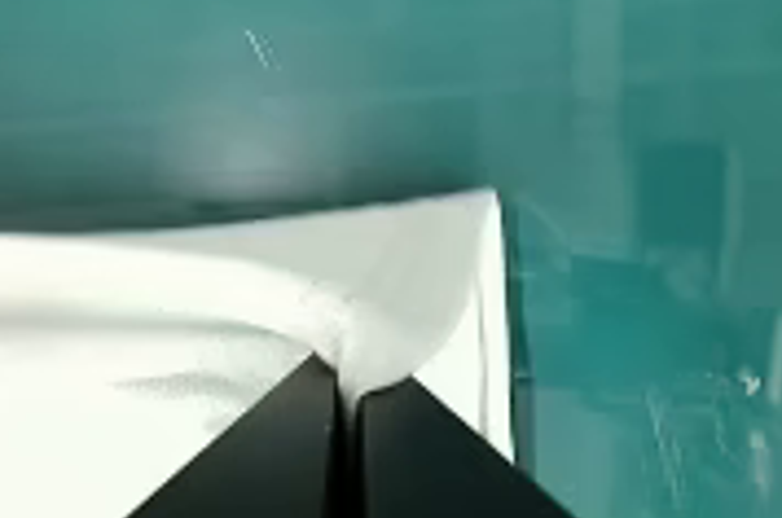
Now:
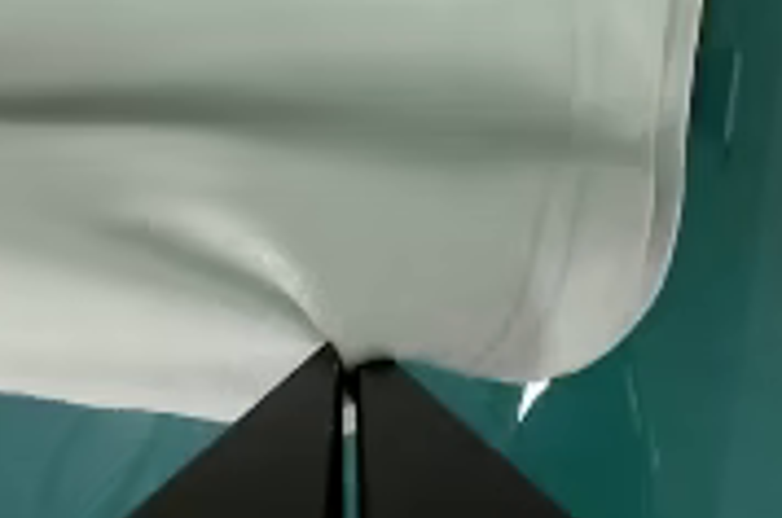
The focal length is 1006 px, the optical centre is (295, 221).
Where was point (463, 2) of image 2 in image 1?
out of view
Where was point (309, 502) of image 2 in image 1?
on the gripper
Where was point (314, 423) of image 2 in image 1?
on the gripper
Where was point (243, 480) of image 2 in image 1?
on the gripper
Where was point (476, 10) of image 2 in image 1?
out of view
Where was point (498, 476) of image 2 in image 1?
on the gripper
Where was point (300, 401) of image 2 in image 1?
on the gripper
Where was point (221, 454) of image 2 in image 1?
on the gripper
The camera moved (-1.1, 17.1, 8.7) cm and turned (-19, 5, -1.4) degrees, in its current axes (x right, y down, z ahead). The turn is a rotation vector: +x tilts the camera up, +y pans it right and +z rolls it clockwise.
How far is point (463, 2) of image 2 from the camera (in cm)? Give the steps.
Same point in image 1: out of view, so can't triangulate
Depth ≈ 23.1 cm
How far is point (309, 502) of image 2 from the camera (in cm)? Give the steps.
Same point in image 1: it moves with the camera, so can't triangulate
Depth ≈ 11.7 cm
